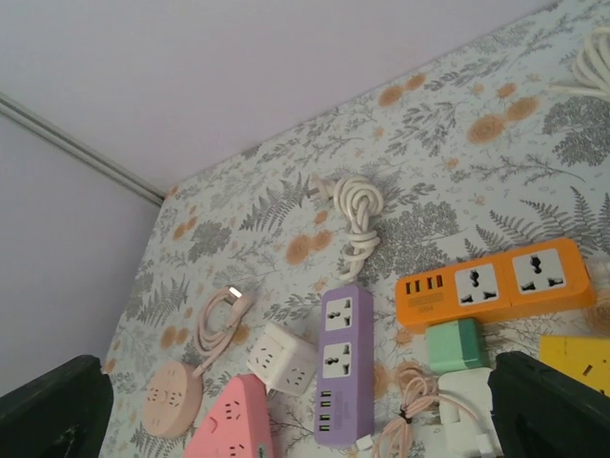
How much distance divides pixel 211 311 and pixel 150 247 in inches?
13.16

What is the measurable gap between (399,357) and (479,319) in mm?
89

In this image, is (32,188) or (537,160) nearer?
(537,160)

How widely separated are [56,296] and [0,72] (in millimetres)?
424

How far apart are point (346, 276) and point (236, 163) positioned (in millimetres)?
431

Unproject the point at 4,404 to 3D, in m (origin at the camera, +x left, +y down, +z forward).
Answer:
(0.051, 0.030, 0.068)

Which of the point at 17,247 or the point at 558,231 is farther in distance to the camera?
the point at 17,247

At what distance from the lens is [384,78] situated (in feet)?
2.067

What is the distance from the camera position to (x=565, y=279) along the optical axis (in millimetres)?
316

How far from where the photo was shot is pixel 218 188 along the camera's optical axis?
82.2 cm

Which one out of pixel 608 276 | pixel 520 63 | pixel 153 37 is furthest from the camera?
pixel 153 37

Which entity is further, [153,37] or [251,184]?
[251,184]

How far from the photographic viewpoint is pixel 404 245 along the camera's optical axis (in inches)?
18.38

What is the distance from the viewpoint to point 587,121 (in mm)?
398

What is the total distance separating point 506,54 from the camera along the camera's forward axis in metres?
0.504

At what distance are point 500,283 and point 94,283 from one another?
2.624 ft

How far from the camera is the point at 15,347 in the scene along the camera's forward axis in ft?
2.365

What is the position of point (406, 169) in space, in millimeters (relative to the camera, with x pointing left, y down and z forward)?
(-127, -75, 519)

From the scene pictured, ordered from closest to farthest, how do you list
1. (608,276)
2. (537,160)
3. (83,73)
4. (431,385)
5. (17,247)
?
(608,276) < (431,385) < (537,160) < (83,73) < (17,247)

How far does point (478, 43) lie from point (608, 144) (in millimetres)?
243

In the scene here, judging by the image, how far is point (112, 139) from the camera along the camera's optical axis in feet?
2.790

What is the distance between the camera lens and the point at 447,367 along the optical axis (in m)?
0.349

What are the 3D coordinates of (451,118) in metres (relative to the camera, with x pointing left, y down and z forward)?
(-0.181, -0.137, 0.512)
